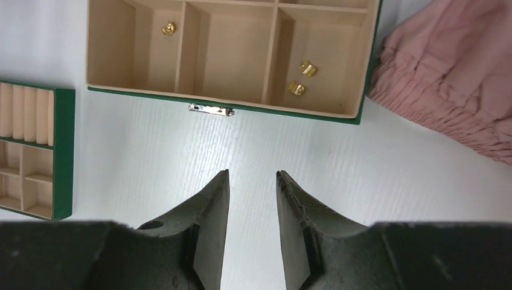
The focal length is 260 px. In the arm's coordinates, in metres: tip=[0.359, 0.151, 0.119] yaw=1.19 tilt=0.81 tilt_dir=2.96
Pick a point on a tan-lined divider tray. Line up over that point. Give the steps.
Tan-lined divider tray: pixel (25, 160)
Going straight down, the gripper lands at: (275, 152)
Offset right in the picture ≈ -0.294 m
Offset up in the picture ≈ -0.017 m
Picture right, in the arm's axes = (cos(yaw), sin(yaw)) = (cos(1.19), sin(1.19)) = (0.372, 0.928)
Picture up, in the arm's axes = (-sin(yaw), cos(yaw)) = (-0.928, 0.372)
Move = offset right × picture right + offset up × picture up = -0.294 × (0.372, 0.928) + (-0.017) × (-0.928, 0.372) = (-0.094, -0.279) m
Target = tip + move = (0.359, 0.151) + (-0.094, -0.279) = (0.265, -0.128) m
Length of the move = √((-0.094)² + (-0.279)²) = 0.294 m
Lined up to begin with (within 0.02 m)? 0.294 ≥ 0.02, so no
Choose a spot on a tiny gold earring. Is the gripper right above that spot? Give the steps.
Tiny gold earring: pixel (168, 29)
Going straight down, the gripper lands at: (275, 152)
Offset right in the picture ≈ -0.107 m
Offset up in the picture ≈ 0.120 m
Picture right, in the arm's axes = (cos(yaw), sin(yaw)) = (cos(1.19), sin(1.19)) = (0.372, 0.928)
Picture up, in the arm's axes = (-sin(yaw), cos(yaw)) = (-0.928, 0.372)
Move = offset right × picture right + offset up × picture up = -0.107 × (0.372, 0.928) + 0.120 × (-0.928, 0.372) = (-0.151, -0.055) m
Target = tip + move = (0.359, 0.151) + (-0.151, -0.055) = (0.208, 0.096) m
Length of the move = √((-0.151)² + (-0.055)²) = 0.161 m
Lined up (within 0.02 m)? 0.161 ≥ 0.02, so no
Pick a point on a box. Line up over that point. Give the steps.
Box: pixel (224, 63)
Going straight down, the gripper lands at: (275, 152)
Offset right in the picture ≈ -0.050 m
Offset up in the picture ≈ 0.085 m
Picture right, in the arm's axes = (cos(yaw), sin(yaw)) = (cos(1.19), sin(1.19)) = (0.372, 0.928)
Picture up, in the arm's axes = (-sin(yaw), cos(yaw)) = (-0.928, 0.372)
Move = offset right × picture right + offset up × picture up = -0.050 × (0.372, 0.928) + 0.085 × (-0.928, 0.372) = (-0.097, -0.015) m
Target = tip + move = (0.359, 0.151) + (-0.097, -0.015) = (0.262, 0.136) m
Length of the move = √((-0.097)² + (-0.015)²) = 0.098 m
Lined up to begin with (within 0.02 m)? 0.098 ≥ 0.02, so no
